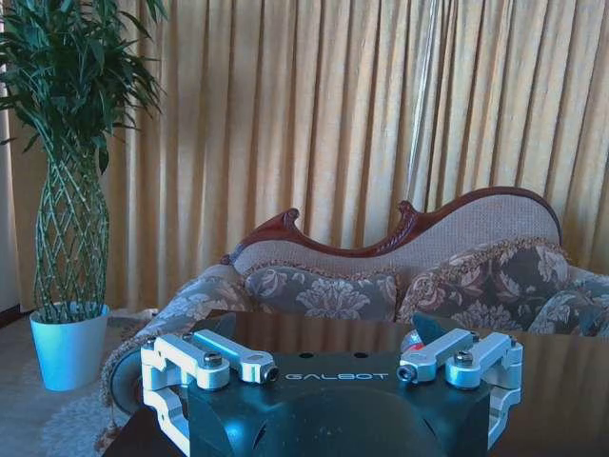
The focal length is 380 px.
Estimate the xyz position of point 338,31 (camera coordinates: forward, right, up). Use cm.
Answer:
(223.8, 19.4, 120.9)

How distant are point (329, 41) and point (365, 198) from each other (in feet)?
3.203

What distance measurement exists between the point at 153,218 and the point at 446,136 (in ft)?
6.375

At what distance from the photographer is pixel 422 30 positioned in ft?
7.336

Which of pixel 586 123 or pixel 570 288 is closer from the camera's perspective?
pixel 570 288

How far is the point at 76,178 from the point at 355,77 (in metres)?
1.626

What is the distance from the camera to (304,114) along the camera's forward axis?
7.597 ft

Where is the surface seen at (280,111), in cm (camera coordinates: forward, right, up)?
(231.9, -15.9, 75.2)

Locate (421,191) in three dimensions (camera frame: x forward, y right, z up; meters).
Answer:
(2.379, 0.731, 0.264)

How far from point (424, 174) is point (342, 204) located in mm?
553

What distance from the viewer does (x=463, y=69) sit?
2.295 meters

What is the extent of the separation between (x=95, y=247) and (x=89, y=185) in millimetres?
293

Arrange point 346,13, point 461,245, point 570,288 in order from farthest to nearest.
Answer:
point 346,13 > point 461,245 > point 570,288

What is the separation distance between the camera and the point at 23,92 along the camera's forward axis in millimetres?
1532

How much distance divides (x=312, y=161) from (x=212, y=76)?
799 mm

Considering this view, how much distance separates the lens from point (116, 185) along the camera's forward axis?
2.385m

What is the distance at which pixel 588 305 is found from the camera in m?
1.334

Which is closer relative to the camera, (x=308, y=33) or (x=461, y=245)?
(x=461, y=245)

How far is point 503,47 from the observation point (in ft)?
7.489

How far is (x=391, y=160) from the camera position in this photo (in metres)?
2.325

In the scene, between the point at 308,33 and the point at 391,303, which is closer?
the point at 391,303

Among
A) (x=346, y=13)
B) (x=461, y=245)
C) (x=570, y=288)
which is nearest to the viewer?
(x=570, y=288)

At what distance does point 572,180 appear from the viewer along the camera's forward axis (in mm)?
2402
